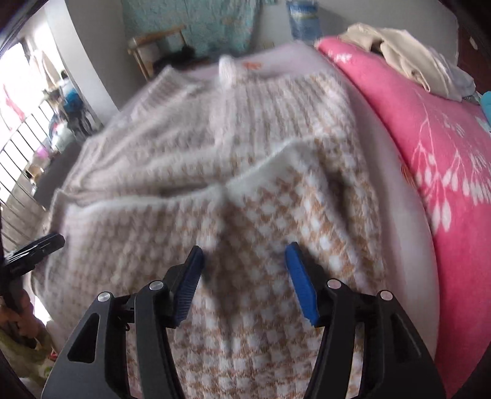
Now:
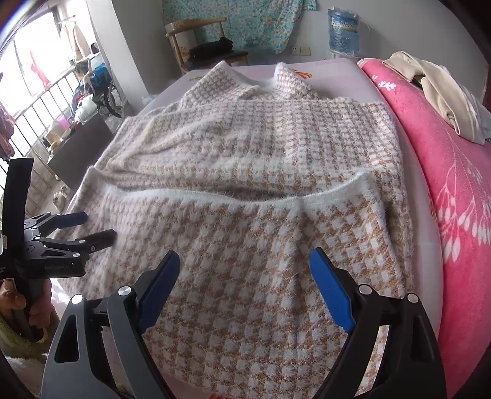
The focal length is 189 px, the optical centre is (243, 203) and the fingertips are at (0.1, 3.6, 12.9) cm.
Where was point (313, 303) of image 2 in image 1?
[247, 303]
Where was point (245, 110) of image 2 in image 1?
[182, 109]
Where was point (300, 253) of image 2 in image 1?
[228, 246]
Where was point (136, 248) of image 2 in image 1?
[82, 258]
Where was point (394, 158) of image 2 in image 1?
[342, 122]
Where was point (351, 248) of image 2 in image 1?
[292, 234]
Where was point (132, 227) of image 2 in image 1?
[81, 239]
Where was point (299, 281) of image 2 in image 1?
[229, 278]
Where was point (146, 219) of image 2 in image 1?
[90, 230]
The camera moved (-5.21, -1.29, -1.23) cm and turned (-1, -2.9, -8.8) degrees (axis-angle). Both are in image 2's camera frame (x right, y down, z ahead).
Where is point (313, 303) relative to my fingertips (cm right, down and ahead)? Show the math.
In image 1: (247, 303)
Lens distortion: too large to triangulate
Estimated depth ≈ 11.4 cm
Right of the camera ≈ 4.9 cm
Down from the camera ≈ 7.1 cm
From the fingertips = (right, down, depth) − fingertips = (4.9, 7.1, 11.4) − (0.1, 3.6, 12.9) = (4.8, 3.5, -1.5) cm
If I closed now, would that point be between the fingertips? no
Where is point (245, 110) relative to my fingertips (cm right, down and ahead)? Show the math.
In image 1: (182, 109)
Lens distortion: too large to triangulate
Estimated depth ≈ 23.5 cm
Right of the camera ≈ 0.3 cm
Down from the camera ≈ -12.5 cm
From the fingertips = (right, down, depth) − fingertips = (0.3, -12.5, 23.5) − (0.1, 3.6, 12.9) = (0.2, -16.1, 10.6) cm
If I closed now, would that point be between the fingertips? no
